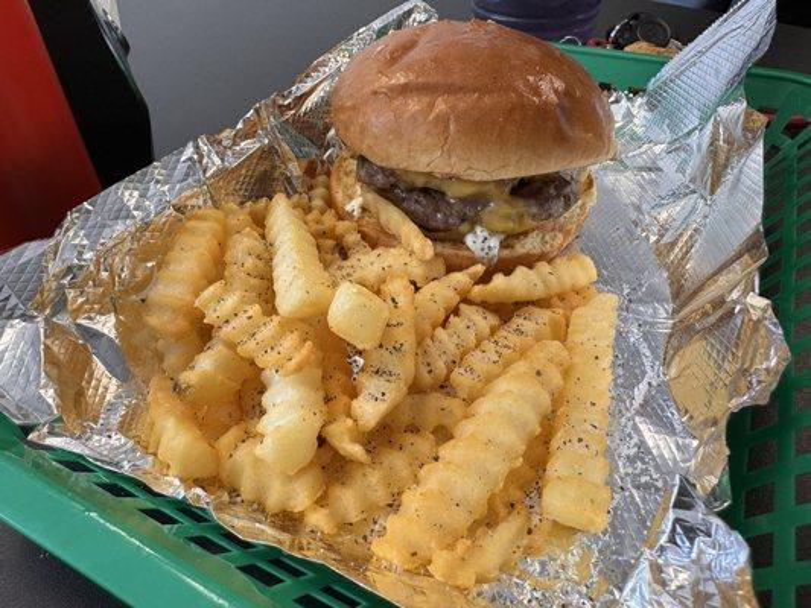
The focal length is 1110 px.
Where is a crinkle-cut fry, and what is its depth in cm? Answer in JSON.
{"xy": [583, 424], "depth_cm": 35.2}
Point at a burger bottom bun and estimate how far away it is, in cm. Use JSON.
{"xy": [458, 251], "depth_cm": 43.5}
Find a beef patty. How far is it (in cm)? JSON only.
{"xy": [473, 205], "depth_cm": 43.4}
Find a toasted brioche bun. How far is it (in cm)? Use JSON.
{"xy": [472, 105], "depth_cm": 41.5}
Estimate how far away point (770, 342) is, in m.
0.406
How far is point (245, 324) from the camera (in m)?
0.351
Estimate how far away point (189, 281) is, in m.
0.368
